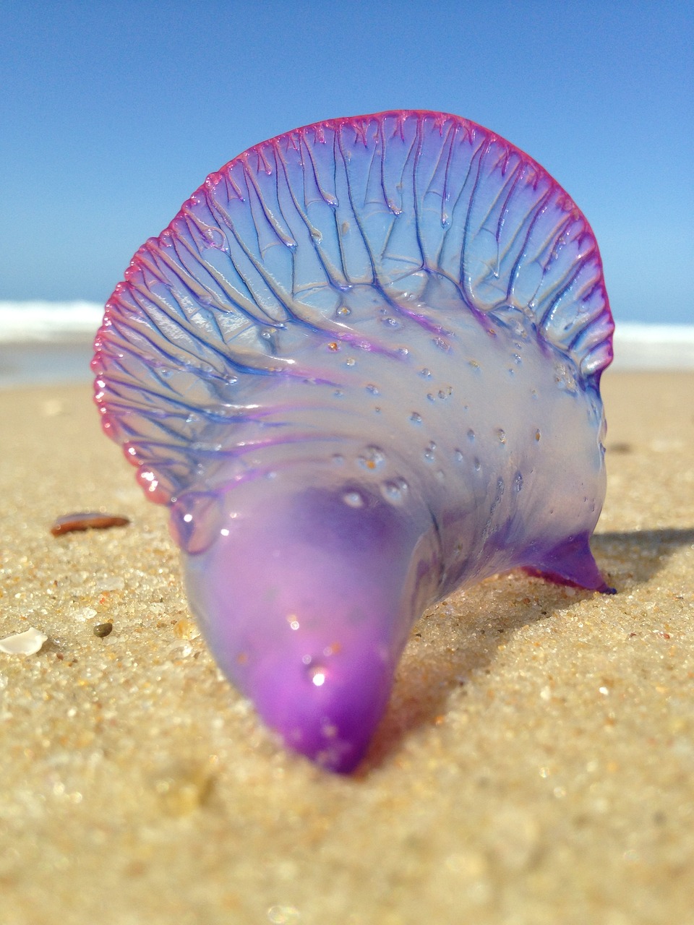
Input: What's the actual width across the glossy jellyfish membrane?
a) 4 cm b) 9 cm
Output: b
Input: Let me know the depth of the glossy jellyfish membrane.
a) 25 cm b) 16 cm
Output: b
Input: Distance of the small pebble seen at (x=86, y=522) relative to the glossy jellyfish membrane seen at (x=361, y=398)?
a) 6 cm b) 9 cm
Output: b
